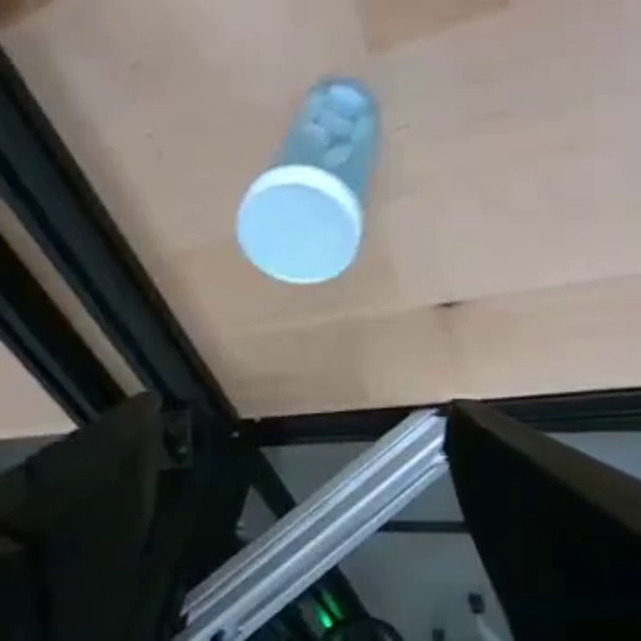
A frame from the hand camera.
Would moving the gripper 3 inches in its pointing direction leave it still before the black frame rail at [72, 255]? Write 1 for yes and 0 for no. 1
